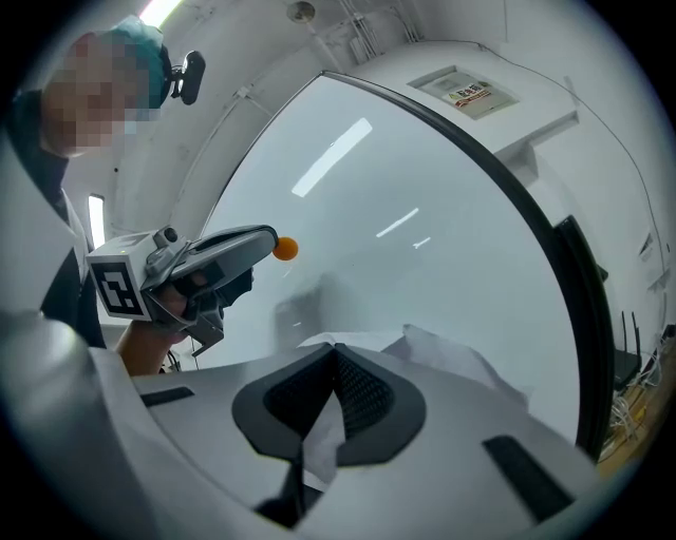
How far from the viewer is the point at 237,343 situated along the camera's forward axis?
30.5 centimetres

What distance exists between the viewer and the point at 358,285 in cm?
16.3

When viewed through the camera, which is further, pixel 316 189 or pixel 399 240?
pixel 316 189

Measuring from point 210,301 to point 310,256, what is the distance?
5.31 inches

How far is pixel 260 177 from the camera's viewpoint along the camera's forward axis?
313 mm

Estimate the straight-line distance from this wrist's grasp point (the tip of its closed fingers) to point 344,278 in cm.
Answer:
7.7

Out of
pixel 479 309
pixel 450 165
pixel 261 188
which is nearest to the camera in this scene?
pixel 479 309

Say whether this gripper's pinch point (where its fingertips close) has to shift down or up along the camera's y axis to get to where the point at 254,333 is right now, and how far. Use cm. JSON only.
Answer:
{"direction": "down", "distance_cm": 7.5}

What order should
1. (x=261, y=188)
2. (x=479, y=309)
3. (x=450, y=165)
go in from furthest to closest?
1. (x=261, y=188)
2. (x=450, y=165)
3. (x=479, y=309)

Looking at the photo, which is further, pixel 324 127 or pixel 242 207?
pixel 242 207

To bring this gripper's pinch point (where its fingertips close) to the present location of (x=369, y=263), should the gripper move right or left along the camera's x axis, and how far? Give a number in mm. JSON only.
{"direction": "right", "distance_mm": 37}

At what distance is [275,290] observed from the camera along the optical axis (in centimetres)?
23.6

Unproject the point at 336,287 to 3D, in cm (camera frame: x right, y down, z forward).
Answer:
(-0.3, 2.4, 17.6)

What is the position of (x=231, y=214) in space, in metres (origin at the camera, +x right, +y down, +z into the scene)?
(-0.293, -0.140, 0.379)

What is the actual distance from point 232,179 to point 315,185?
414mm

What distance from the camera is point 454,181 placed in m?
0.123

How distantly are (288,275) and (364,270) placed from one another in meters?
0.115

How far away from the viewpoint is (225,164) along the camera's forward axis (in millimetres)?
1351

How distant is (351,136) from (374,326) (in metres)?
0.247

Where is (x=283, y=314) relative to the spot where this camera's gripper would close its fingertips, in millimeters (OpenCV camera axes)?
(-74, 19, 114)

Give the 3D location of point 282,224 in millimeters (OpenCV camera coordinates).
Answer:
(-89, -66, 240)

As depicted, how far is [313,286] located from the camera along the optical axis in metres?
0.195

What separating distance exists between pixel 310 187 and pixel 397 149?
127 millimetres

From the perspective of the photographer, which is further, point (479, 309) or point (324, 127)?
point (324, 127)

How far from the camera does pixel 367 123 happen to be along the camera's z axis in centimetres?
17.9

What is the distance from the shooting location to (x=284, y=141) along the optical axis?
28.1cm

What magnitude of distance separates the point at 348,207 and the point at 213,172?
2076 mm
